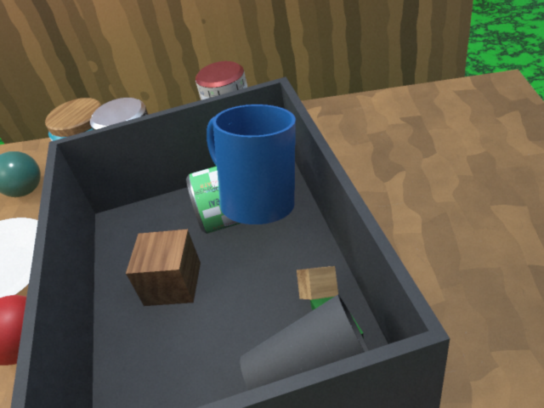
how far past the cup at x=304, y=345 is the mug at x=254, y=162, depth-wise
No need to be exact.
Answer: Approx. 6 cm.
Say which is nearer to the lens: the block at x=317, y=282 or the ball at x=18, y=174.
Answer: The block.
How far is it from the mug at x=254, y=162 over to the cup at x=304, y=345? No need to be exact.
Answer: Approx. 17 cm.
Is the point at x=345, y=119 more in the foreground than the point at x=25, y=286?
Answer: No.
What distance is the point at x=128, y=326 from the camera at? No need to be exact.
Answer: Approx. 53 cm.
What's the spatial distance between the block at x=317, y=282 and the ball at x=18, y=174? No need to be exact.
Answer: Approx. 46 cm.
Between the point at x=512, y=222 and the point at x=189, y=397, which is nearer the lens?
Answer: The point at x=189, y=397.
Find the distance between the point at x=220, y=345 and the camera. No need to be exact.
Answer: Approx. 49 cm.
